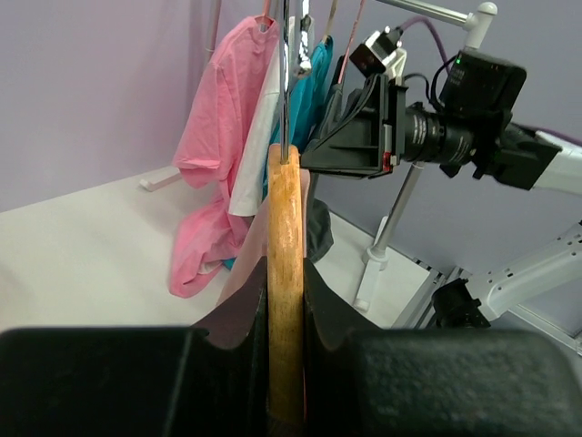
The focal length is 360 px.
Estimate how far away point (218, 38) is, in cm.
86.2
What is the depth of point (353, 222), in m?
1.045
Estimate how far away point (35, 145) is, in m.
0.671
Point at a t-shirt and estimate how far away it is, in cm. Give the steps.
Position in the image: (211, 234)
Opposite edges: (194, 294), (237, 26)
Apparent span = √((237 - 194)² + (294 - 26)²) = 271 px
Physical span ≈ 46.7 cm
Distance from the camera = focal length × physical span / apparent span = 360 × 46.7 / 271 = 62.0 cm
